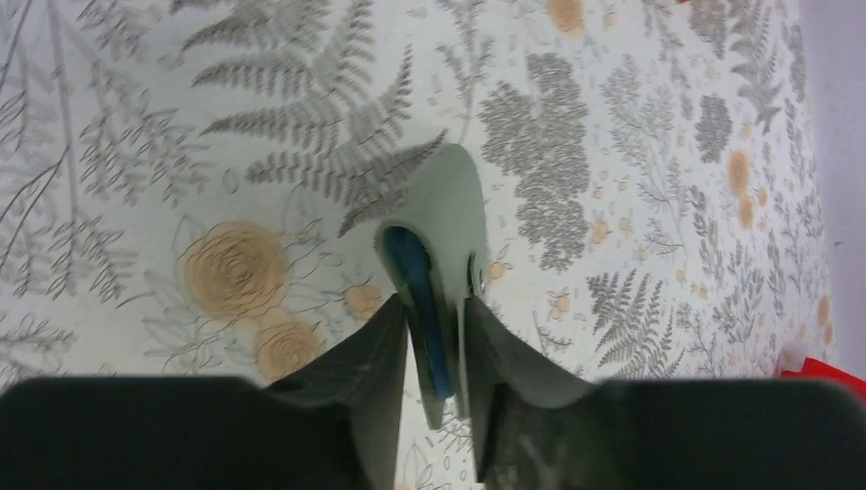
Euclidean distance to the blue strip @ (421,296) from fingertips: 1.8 cm
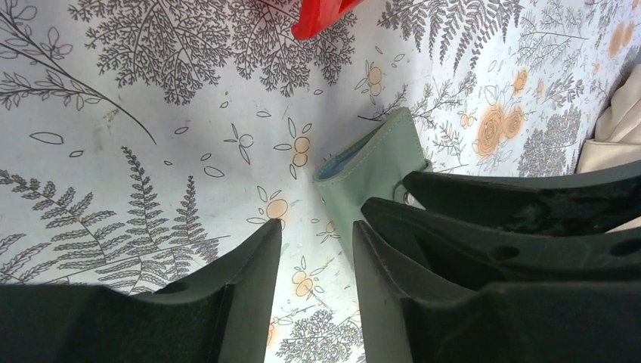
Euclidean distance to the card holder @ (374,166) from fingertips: 5.4 cm
